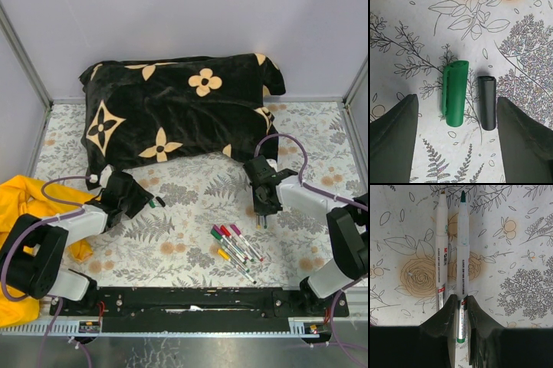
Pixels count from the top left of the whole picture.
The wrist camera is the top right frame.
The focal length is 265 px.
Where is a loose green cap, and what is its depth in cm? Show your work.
Position in the image: (455, 93)
Endpoints: (451, 126), (456, 61)
Size in the image = √((456 − 451)² + (126 − 61)²) = 65 px
Real size ≈ 4.1 cm
Depth = focal length × real size / size in the image = 265 × 4.1 / 65 = 16.7 cm
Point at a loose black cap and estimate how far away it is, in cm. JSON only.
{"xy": [487, 102], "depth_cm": 17.9}
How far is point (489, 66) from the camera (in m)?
0.18
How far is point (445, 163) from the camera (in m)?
0.18
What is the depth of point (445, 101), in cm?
16.1
